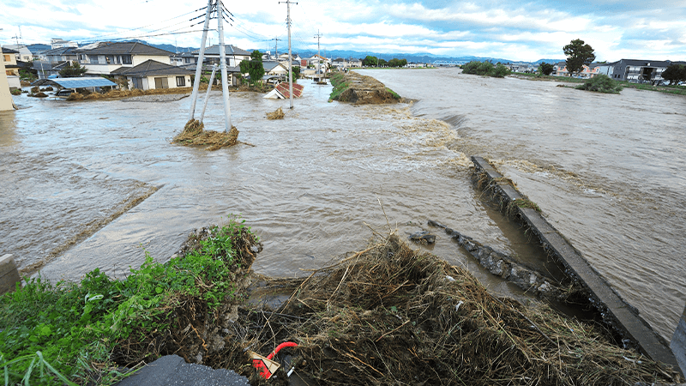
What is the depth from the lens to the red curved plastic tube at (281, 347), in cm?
364.6
